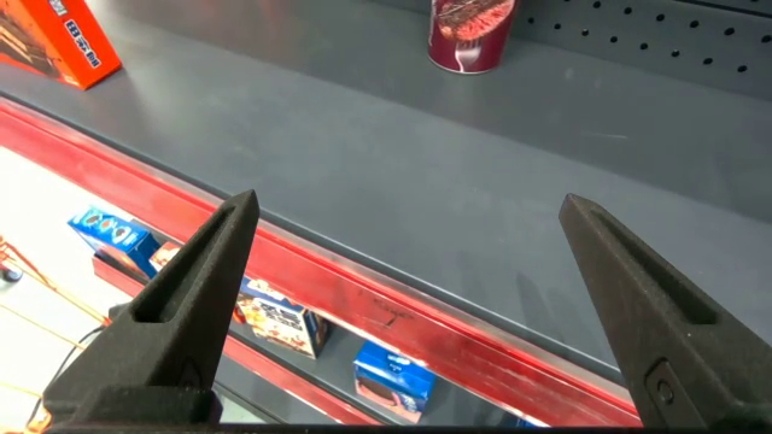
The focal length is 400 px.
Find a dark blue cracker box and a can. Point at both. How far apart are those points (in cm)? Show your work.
Dark blue cracker box: pixel (395, 383), depth ≈ 44.6 cm
Can: pixel (471, 22), depth ≈ 33.2 cm
Offset across the image ≈ 35.8 cm
Depth offset = 44.6 - 33.2 = 11.4 cm
Straight-line distance = √(offset across the image² + depth offset²) = √(35.8² + 11.4²) = 37.6 cm
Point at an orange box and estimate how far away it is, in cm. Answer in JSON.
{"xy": [54, 44], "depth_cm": 29.2}
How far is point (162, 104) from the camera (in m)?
0.311
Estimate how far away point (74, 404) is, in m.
0.061
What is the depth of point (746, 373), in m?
0.067
